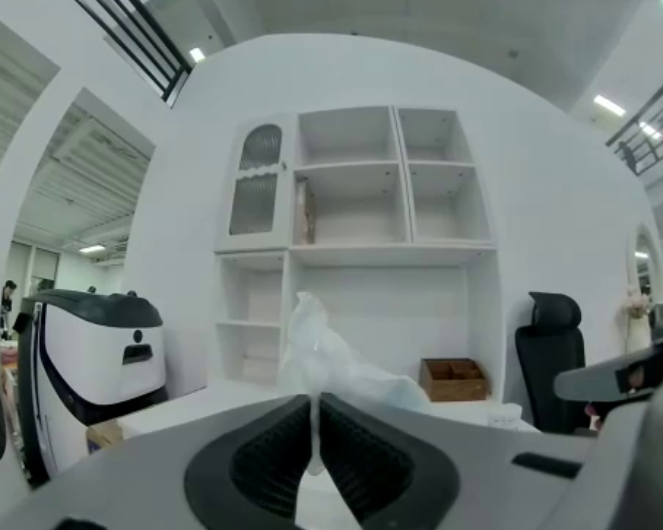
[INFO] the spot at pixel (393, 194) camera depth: 89.8 centimeters.
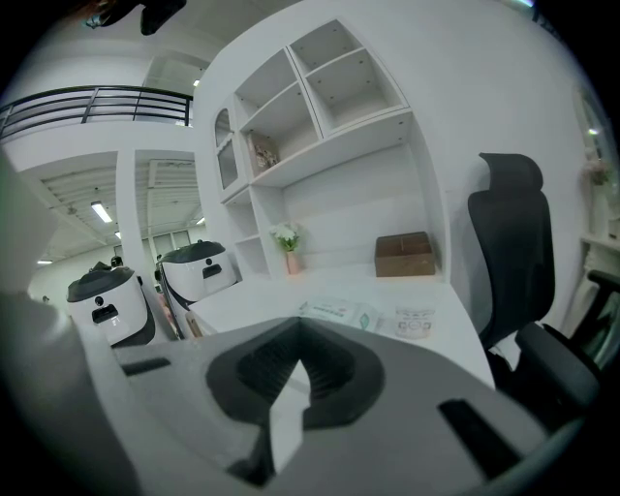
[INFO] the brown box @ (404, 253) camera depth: 42.2 centimeters.
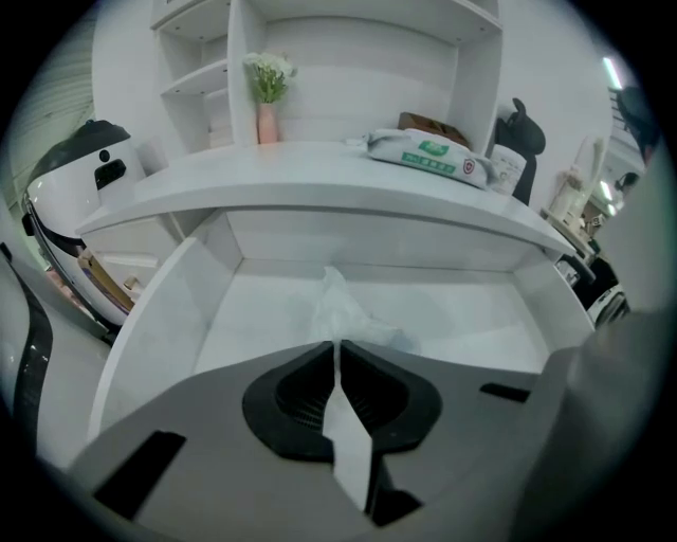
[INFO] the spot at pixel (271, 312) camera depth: 16.5 centimeters.
